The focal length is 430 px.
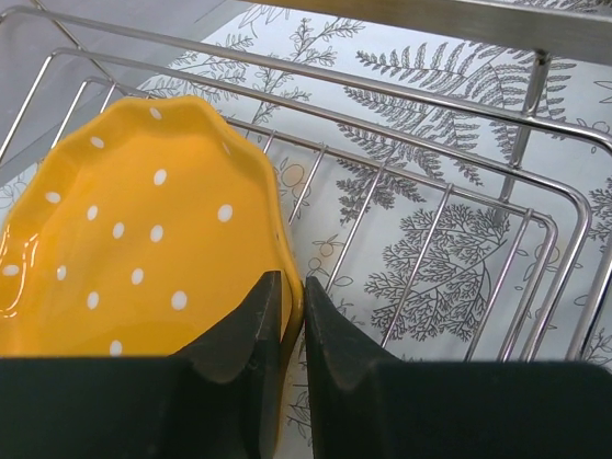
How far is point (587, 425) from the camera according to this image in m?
0.031

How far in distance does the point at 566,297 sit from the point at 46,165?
25.7cm

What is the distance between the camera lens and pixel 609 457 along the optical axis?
0.030 m

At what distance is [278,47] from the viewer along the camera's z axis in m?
0.240

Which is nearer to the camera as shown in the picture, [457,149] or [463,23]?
[463,23]

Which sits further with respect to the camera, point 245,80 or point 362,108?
point 245,80

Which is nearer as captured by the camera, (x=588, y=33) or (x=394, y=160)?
(x=588, y=33)

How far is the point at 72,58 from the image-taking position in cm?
26.9

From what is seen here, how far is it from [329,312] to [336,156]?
0.127 m

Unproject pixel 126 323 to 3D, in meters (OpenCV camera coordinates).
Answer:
(-0.084, 0.044, 0.197)

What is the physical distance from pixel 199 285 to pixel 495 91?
0.519 ft

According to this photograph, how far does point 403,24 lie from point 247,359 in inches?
3.51

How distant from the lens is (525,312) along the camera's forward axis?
0.590 ft

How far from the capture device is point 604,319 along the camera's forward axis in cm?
17.1

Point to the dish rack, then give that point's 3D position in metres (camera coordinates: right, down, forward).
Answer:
(412,9), at (0.026, -0.053, 0.103)

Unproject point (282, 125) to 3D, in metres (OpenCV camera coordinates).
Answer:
(-0.013, -0.056, 0.231)

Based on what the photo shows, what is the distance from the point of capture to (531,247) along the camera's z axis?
7.21 inches

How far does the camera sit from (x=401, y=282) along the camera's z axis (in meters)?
0.198

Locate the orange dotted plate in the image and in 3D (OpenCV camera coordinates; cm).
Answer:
(128,239), at (-8.6, 0.5, 20.5)
